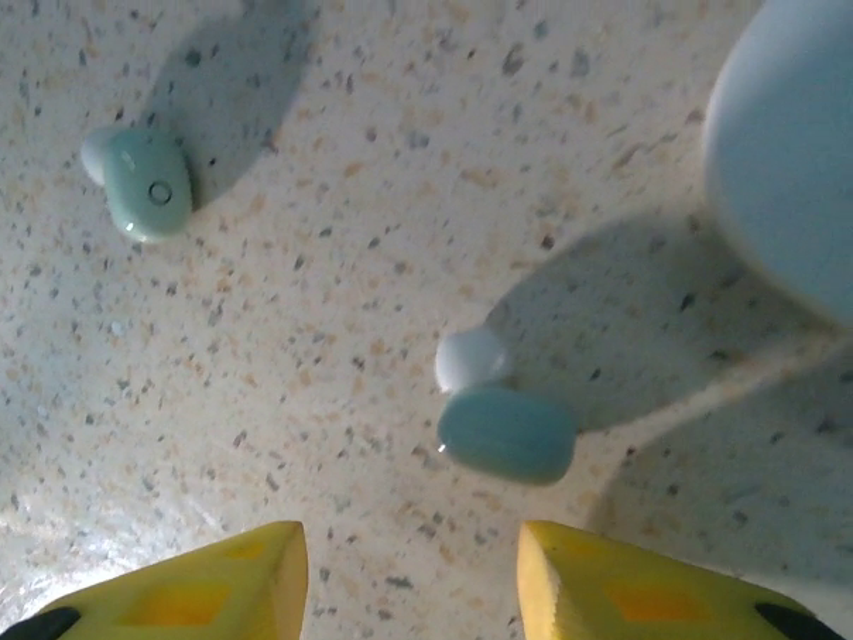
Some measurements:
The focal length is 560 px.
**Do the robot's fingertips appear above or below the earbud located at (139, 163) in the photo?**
below

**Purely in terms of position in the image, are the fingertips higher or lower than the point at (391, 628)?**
higher

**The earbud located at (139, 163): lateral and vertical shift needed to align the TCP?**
left 2.0 inches, up 2.3 inches

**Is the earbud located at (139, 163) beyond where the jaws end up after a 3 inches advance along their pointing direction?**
nope

